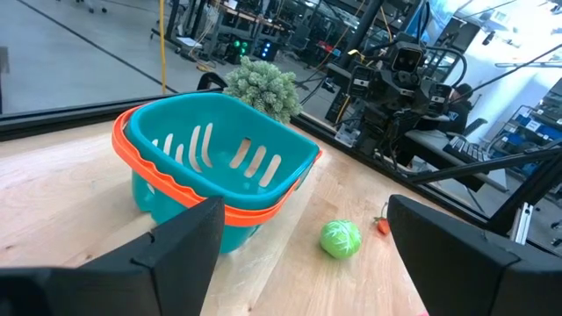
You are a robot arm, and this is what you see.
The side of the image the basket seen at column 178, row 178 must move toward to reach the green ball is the right.
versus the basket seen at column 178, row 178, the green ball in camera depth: farther
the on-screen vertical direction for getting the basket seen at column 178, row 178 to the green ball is down
